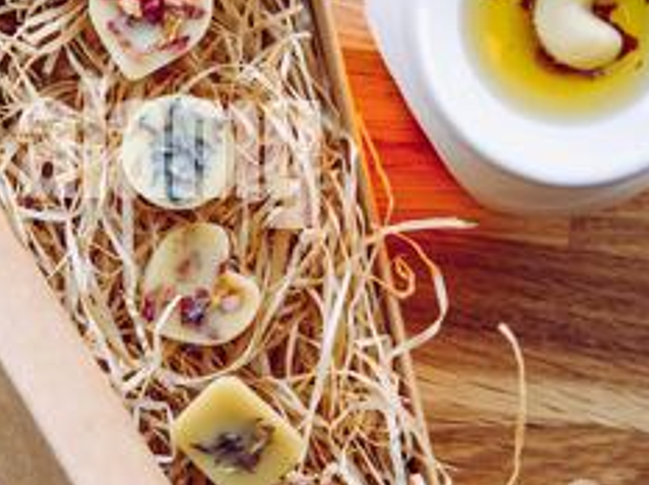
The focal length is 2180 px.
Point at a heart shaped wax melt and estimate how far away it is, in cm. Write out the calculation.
Position in the image: (149, 12)
Endpoints: (93, 18), (213, 6)
Apparent span = sqrt((213 - 93)^2 + (18 - 6)^2) = 121 px
Real span ≈ 3.5 cm
Distance from the camera = focal length * real span / apparent span = 2180 * 3.5 / 121 = 63.1 cm
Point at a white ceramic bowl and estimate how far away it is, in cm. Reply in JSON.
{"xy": [505, 129], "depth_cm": 61.8}
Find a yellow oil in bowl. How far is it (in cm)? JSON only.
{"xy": [614, 4], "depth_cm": 63.6}
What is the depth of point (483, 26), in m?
0.63
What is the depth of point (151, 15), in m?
0.63
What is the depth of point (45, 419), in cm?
55.2
